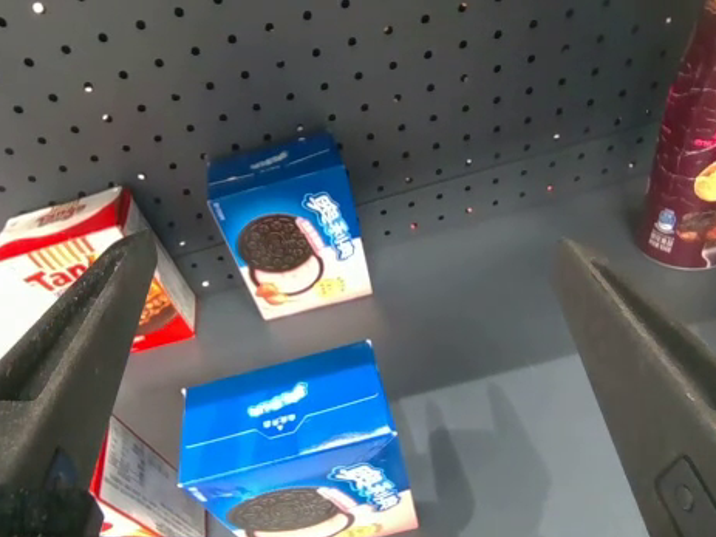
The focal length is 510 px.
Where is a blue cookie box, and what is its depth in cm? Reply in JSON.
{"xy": [289, 438], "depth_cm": 21.3}
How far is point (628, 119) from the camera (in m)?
0.41
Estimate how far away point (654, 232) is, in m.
0.38
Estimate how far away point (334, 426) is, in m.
0.21
